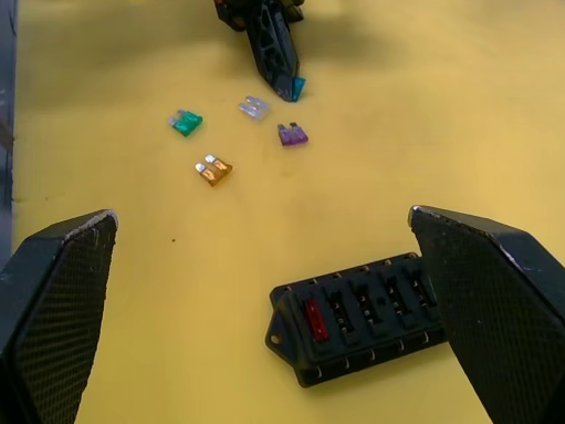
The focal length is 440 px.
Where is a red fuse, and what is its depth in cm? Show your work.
Location: (312, 313)
Edges: (308, 300), (322, 342)
Size in pixels = sqrt((322 - 308)^2 + (342 - 300)^2) = 44 px
Actual size: about 2.0 cm
Distance = focal length * actual size / size in pixels = 440 * 2.0 / 44 = 20.0 cm
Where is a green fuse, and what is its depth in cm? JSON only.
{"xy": [187, 121], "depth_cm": 29.6}
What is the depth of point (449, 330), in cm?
8.9
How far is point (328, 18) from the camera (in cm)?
37.6
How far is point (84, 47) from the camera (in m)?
0.329
